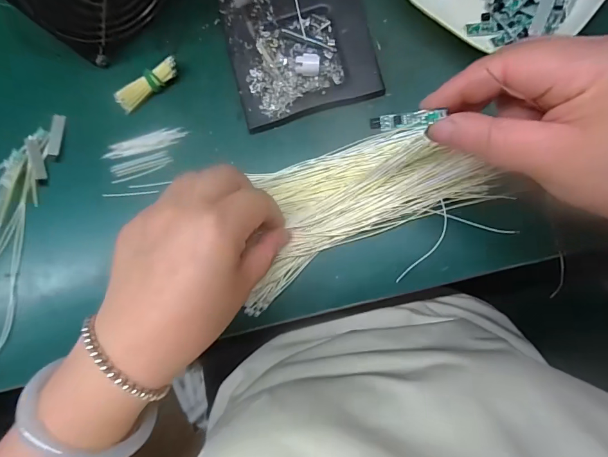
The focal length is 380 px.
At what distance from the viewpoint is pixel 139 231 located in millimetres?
201

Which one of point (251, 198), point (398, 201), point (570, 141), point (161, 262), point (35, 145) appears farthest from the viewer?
point (35, 145)

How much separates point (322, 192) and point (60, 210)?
208 mm

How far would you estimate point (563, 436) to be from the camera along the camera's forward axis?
17.1 centimetres

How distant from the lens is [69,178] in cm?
30.0

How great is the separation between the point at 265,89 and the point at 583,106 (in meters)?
0.190

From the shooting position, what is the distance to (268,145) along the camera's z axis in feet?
0.922

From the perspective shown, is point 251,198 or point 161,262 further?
point 251,198

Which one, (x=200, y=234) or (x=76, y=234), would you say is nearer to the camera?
(x=200, y=234)

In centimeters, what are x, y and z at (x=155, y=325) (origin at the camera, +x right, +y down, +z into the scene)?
(-7.1, 4.6, 18.2)

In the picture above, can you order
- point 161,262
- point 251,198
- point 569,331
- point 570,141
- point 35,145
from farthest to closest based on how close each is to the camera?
point 569,331 > point 35,145 > point 251,198 > point 161,262 > point 570,141

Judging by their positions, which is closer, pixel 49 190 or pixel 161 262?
pixel 161 262

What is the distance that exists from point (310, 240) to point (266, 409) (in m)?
0.112

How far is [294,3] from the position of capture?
26.9 cm

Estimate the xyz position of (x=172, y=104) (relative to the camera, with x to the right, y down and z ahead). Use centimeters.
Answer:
(-9.9, -9.3, 28.7)

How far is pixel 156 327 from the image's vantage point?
18.2cm

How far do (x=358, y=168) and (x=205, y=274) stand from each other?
132 millimetres

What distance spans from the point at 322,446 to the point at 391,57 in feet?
0.827

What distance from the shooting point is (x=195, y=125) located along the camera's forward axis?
0.284m

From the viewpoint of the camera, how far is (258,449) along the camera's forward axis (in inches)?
8.21

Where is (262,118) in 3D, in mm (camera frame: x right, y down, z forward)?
(-29, -78, 269)

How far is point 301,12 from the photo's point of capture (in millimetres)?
269

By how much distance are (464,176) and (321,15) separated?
0.150 metres
